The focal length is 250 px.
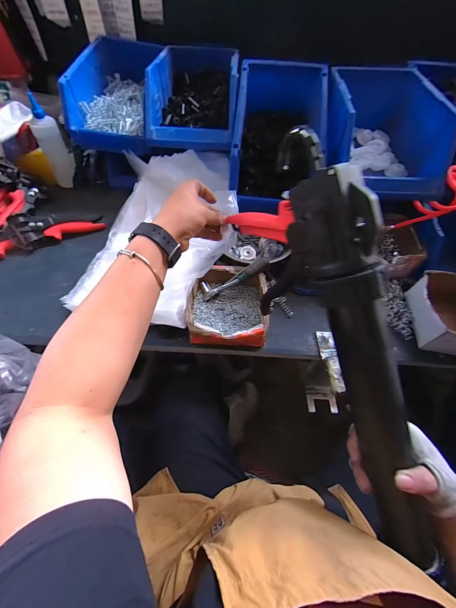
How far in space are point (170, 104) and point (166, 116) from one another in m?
0.035

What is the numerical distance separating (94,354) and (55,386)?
0.040 metres

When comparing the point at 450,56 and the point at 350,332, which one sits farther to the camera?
the point at 450,56

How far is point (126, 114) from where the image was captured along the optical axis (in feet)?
2.139

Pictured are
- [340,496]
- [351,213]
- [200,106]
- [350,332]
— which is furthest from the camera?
[200,106]

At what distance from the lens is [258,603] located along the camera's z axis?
18.8 centimetres

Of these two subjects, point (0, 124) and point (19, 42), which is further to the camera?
point (19, 42)

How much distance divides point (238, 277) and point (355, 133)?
44.2cm

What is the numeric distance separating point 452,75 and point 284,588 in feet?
2.732

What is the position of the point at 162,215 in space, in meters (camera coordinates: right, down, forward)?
(-0.080, -0.109, 0.305)

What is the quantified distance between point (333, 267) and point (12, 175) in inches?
31.92

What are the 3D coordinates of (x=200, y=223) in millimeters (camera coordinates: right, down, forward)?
(-37, -106, 332)

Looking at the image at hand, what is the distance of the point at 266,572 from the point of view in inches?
8.28

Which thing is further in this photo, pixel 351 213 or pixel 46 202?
pixel 46 202

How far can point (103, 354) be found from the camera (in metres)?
0.248

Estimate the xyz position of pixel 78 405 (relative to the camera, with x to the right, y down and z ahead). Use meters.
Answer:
(-0.137, 0.092, 0.228)

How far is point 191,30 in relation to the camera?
764 mm

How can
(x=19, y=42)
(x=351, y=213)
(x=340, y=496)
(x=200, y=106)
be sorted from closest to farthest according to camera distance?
(x=351, y=213), (x=340, y=496), (x=200, y=106), (x=19, y=42)

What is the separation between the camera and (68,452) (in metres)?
0.194

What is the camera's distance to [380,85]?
1.801ft

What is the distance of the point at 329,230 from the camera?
0.219 meters

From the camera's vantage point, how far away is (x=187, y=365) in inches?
36.78

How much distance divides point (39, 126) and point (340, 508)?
1.023m
